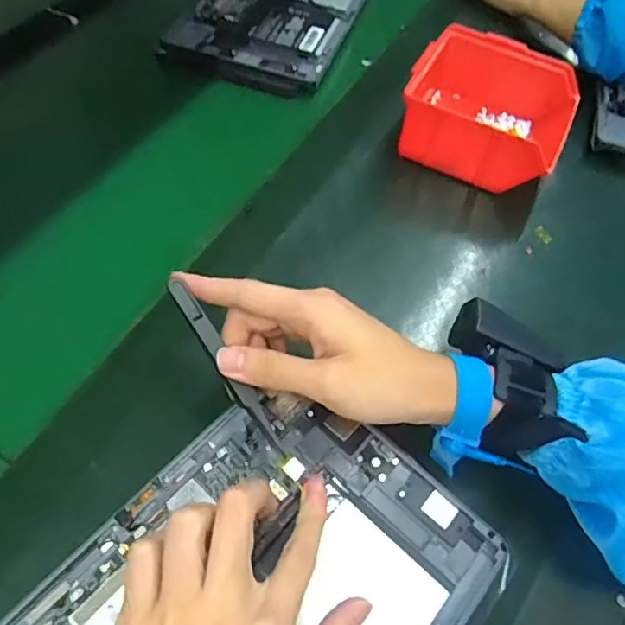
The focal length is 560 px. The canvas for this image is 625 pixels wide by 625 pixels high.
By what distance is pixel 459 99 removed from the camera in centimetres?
55.4

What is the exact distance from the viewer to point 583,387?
1.033ft

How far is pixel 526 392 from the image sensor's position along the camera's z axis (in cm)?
30.8

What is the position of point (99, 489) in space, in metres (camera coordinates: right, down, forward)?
(-0.124, 0.103, 0.335)

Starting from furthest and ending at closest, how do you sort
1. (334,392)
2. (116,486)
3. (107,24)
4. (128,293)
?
(107,24)
(128,293)
(116,486)
(334,392)

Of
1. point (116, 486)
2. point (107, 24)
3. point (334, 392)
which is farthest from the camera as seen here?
point (107, 24)

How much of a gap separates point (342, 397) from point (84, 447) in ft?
0.551

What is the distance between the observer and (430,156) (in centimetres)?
47.9

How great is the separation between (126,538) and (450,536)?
0.562ft

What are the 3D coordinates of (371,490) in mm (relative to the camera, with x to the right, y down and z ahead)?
(33, 99, 317)

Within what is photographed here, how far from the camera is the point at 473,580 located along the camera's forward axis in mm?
296

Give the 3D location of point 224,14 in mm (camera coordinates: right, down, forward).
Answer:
(-97, -327, 611)

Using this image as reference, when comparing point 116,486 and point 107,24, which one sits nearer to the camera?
point 116,486

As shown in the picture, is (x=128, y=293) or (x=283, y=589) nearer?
(x=283, y=589)

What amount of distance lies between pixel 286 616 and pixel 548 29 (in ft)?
2.060

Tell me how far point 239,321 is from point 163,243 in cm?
16.1

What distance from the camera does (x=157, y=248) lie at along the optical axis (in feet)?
1.461

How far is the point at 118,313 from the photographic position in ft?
1.347

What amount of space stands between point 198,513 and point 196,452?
7.5 cm

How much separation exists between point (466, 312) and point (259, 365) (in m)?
0.152

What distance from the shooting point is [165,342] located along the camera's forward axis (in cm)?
38.7

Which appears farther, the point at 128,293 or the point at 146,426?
the point at 128,293

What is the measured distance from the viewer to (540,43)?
2.044 ft
